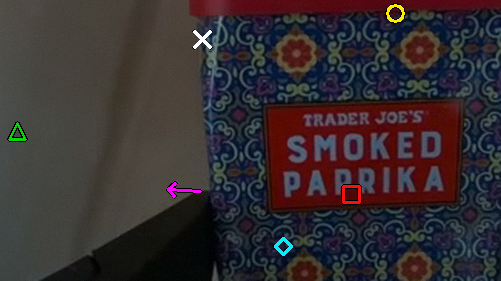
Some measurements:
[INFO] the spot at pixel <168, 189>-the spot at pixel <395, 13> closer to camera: spot at pixel <395, 13>
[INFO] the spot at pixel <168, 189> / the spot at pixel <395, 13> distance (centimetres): 8
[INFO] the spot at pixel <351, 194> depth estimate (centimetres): 9
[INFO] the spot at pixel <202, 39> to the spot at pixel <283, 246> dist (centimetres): 4
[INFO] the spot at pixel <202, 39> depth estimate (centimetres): 9
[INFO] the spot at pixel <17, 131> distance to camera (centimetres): 13
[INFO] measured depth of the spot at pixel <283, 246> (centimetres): 9
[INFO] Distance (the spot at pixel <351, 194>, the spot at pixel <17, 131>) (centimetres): 9
